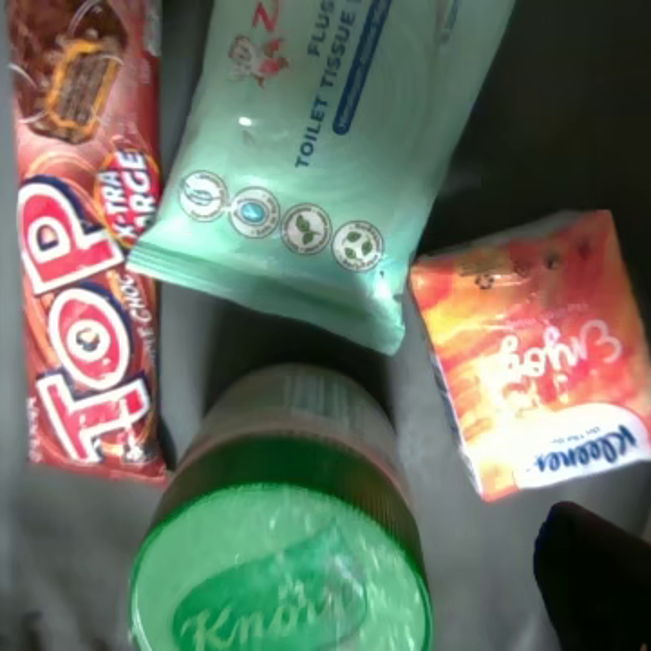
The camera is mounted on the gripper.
the pink-orange tissue pack at [525, 301] est. width (m): 0.05
